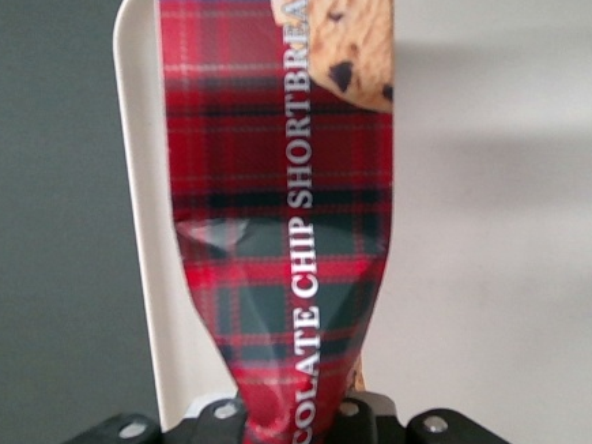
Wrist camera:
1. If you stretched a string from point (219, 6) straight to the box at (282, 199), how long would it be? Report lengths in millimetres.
A string stretched from point (219, 6) to the box at (282, 199) would measure 30 mm.
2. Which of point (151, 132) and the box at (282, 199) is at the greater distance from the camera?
Depth comparison of point (151, 132) and the box at (282, 199): the farther is point (151, 132).
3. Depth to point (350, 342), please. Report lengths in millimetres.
The depth of point (350, 342) is 81 mm.
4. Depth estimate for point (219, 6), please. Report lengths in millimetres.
The z-distance from the camera to point (219, 6) is 77 mm.
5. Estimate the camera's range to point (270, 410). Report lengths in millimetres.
Point (270, 410) is at a depth of 83 mm.
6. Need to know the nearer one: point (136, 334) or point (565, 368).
Comparing how far point (136, 334) and point (565, 368) are from the camera, the nearer is point (565, 368).
